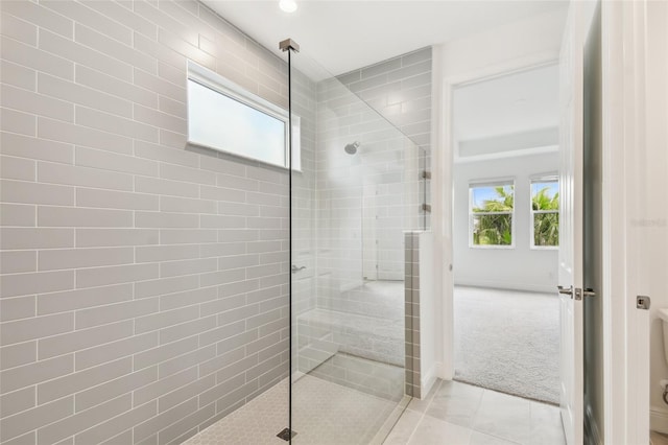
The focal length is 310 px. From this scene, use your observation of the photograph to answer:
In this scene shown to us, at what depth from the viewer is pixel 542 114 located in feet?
14.8

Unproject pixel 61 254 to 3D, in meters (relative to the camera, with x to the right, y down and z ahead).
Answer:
(-1.17, 0.14, 1.34)

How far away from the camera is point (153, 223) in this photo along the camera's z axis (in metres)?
1.68

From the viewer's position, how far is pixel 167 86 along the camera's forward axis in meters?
1.77

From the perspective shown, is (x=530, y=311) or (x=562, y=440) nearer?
(x=562, y=440)

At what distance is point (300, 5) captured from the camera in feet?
6.60

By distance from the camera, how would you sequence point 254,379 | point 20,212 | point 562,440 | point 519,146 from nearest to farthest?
point 20,212 < point 562,440 < point 254,379 < point 519,146

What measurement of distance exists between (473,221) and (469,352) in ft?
13.5

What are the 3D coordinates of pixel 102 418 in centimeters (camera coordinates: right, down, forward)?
(-108, 91, 146)

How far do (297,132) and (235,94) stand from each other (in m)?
1.22

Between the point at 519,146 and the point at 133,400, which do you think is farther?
the point at 519,146

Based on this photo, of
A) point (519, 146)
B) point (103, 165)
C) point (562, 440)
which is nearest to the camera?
point (103, 165)

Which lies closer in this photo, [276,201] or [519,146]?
[276,201]

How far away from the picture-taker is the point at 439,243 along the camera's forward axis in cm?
246

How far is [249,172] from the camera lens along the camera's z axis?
2281 millimetres

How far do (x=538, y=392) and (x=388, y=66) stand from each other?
278 centimetres

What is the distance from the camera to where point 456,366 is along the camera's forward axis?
2734 mm

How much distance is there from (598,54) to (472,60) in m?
0.93

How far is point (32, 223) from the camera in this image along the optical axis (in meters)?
1.27

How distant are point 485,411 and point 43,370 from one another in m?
2.44

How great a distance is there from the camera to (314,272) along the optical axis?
1371 millimetres

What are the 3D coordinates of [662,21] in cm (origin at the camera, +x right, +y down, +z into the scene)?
(184, -113, 175)

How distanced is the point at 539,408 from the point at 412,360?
0.86 metres
